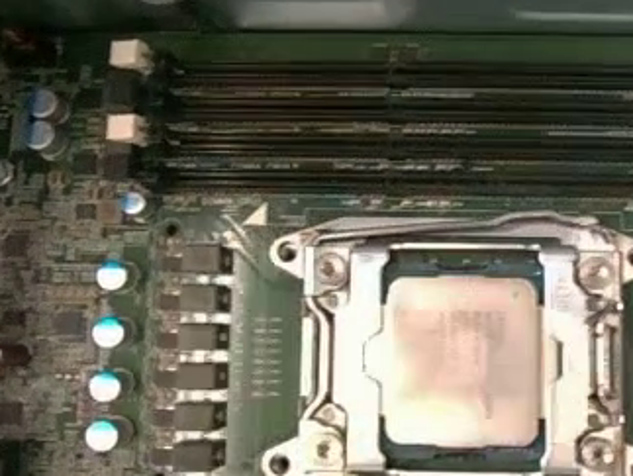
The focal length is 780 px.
* **depth to the point at [222, 140]:** 0.217 meters.
* **the point at [110, 239] camera distance:** 0.220 meters.
* **the point at [506, 130] distance from the point at [222, 140]:** 0.077 meters.
* **the point at [569, 67] to the point at [596, 431] straight line:** 0.098 meters.
* **estimated 3D distance, the point at [449, 173] to the point at [526, 263]:** 0.032 meters.
* **distance camera to the point at [506, 130]:** 0.209 meters.
* **sensor-to-point at [449, 173] distance:** 0.207 meters.
* **estimated depth of the point at [526, 263]:** 0.200 meters.
